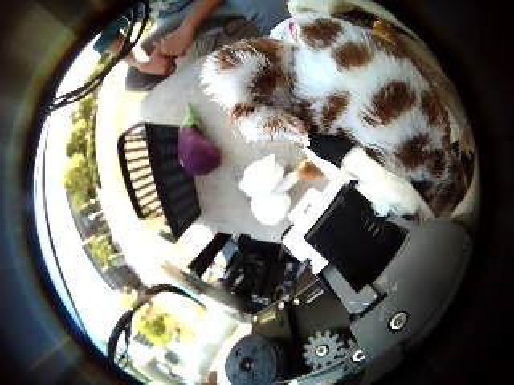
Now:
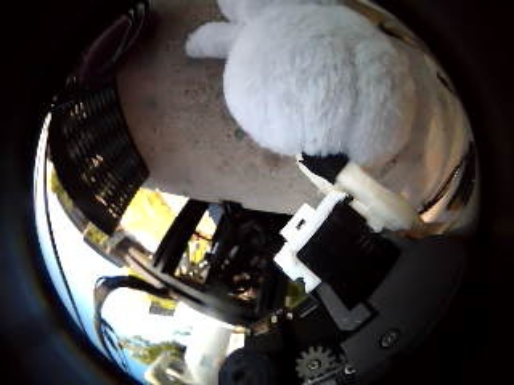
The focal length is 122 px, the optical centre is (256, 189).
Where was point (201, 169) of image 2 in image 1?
[234, 217]
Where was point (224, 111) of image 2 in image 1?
[246, 198]
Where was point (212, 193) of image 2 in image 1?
[236, 229]
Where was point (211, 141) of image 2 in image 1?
[240, 207]
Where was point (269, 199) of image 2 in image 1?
[263, 232]
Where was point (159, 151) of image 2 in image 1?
[214, 206]
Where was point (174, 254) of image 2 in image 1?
[205, 264]
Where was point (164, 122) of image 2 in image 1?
[221, 196]
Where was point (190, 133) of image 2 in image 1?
[232, 202]
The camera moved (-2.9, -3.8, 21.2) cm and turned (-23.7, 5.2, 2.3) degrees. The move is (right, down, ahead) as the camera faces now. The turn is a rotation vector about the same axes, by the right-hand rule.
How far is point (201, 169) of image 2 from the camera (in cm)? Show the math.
In image 1: (234, 217)
Lens distortion: small
With the camera's turn undone = (234, 217) rotated by (23.7, -5.2, -2.3) degrees = (223, 167)
Parallax in x = 223 - 201 = 22 px
Pixels from centre = 223 - 256 = -33 px
Depth = (focal length * move right - pixels from centre * move ahead) / parallax = (122 * (-2.9) - (-33) * 21.2) / 22 = (-353.8 - (-699.6)) / 22 = 345.8 / 22 = 15.7 cm
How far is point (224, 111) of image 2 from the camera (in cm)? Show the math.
In image 1: (246, 198)
Lens distortion: too large to triangulate
Depth ~ 9.6 cm
